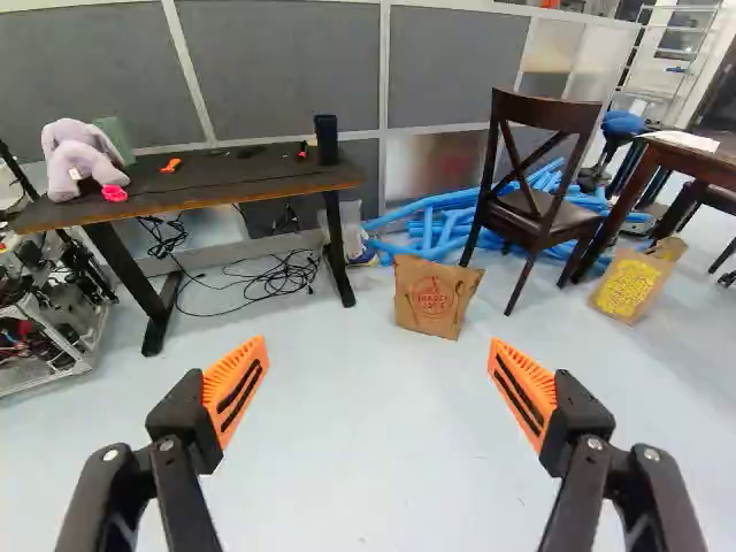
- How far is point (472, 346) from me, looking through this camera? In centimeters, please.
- 121.7 centimeters
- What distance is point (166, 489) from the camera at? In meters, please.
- 0.090 meters
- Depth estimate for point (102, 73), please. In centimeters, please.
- 101.2 centimeters
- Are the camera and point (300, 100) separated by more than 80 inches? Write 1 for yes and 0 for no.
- 0
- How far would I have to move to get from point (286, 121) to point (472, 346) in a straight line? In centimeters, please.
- 136.0 centimeters
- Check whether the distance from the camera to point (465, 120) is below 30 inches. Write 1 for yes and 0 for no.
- 0
